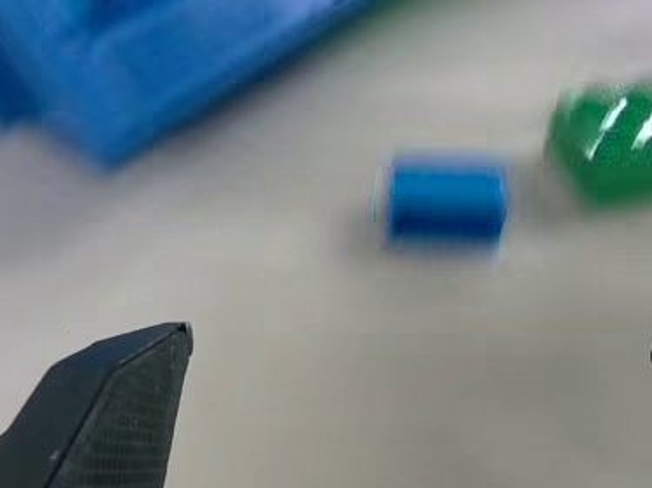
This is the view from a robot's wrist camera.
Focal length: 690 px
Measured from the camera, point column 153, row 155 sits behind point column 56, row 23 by 0.029 metres.
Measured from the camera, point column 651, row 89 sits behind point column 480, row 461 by 0.081 metres.
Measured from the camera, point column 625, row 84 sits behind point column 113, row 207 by 0.030 metres.
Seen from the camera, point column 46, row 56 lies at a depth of 0.185 metres.
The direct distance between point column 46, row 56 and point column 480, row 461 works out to 0.148 metres.
